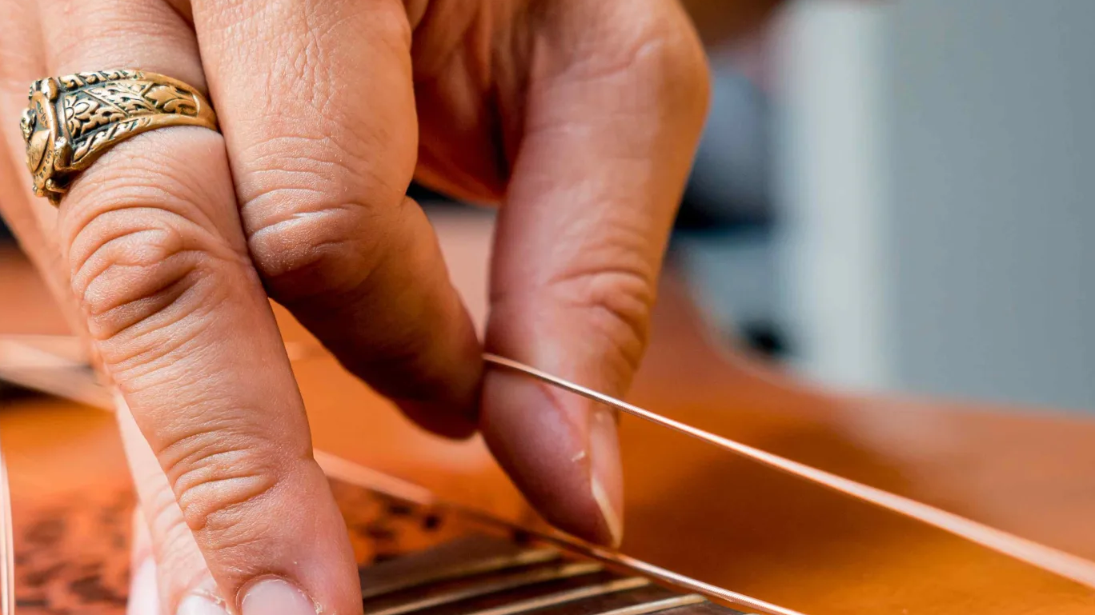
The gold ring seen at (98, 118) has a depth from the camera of 213 millimeters.
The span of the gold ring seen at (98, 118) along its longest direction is 22 millimeters.
